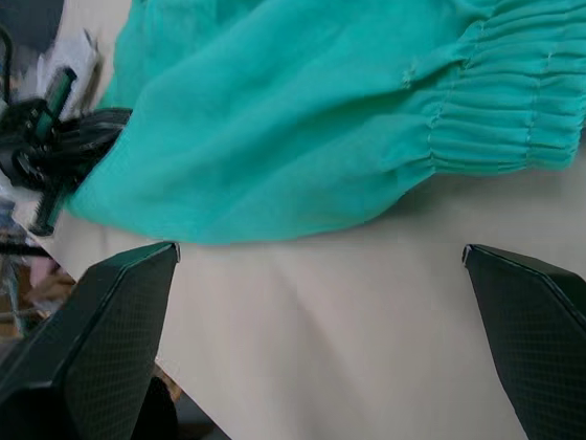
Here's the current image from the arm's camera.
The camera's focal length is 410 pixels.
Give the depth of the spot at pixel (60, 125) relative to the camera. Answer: 28.4cm
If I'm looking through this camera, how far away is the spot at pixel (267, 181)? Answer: 15.6cm
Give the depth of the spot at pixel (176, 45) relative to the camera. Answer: 23.7cm
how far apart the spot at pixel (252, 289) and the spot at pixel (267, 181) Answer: 4.6cm
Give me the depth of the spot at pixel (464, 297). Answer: 10.4cm
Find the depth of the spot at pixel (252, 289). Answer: 17.1cm
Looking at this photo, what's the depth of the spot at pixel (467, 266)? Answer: 9.8cm
